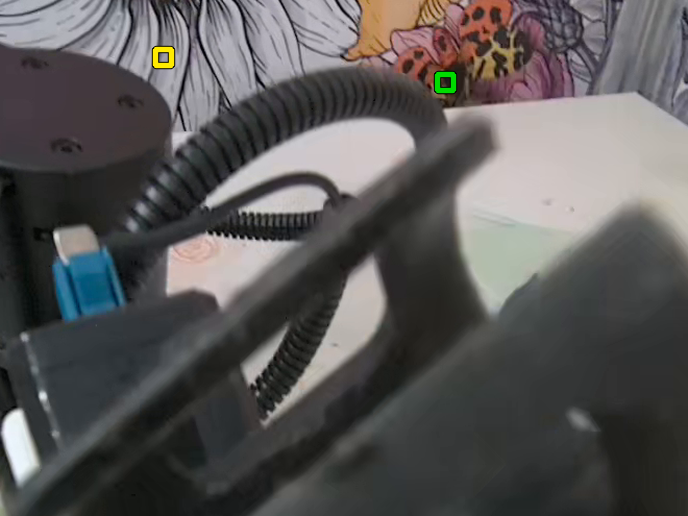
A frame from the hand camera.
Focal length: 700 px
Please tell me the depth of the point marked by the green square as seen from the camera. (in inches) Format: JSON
{"answer_in": 28.7}
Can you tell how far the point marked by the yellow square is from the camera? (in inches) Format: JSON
{"answer_in": 25.1}
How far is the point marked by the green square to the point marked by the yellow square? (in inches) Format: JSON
{"answer_in": 10.5}
